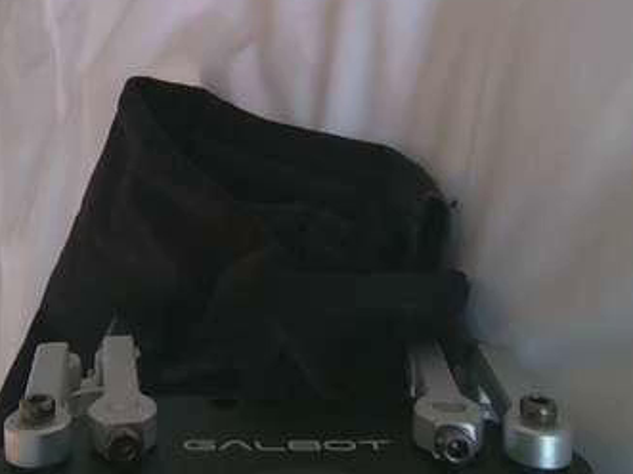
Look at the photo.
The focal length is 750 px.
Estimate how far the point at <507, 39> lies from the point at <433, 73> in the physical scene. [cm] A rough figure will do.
2 cm
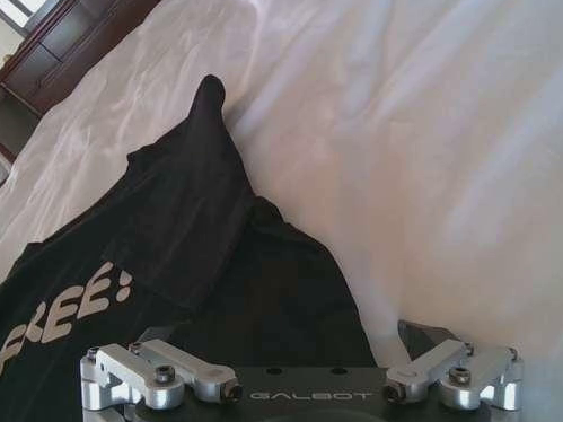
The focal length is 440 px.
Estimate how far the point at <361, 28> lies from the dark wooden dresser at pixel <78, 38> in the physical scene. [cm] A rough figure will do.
288 cm
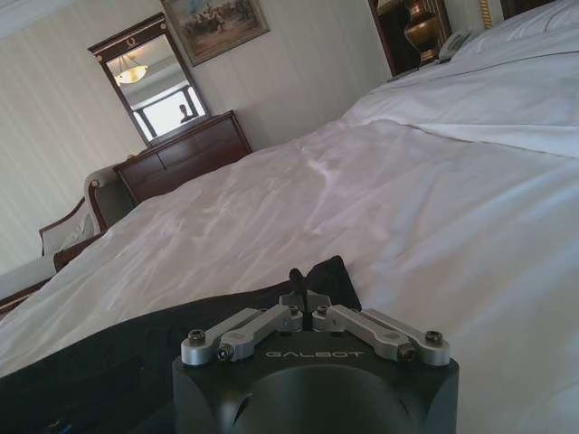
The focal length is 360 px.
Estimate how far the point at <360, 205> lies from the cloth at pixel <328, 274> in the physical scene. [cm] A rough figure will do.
19 cm
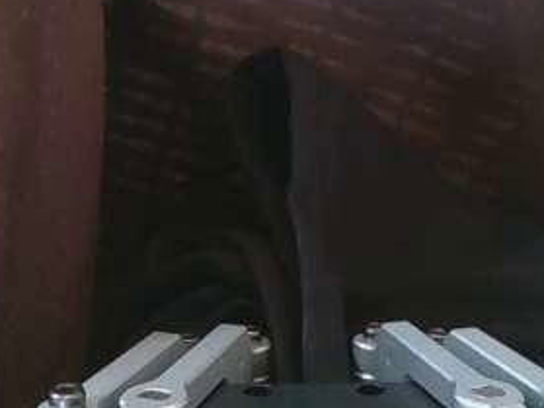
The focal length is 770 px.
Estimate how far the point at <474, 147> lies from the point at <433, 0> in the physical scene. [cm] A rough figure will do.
6 cm
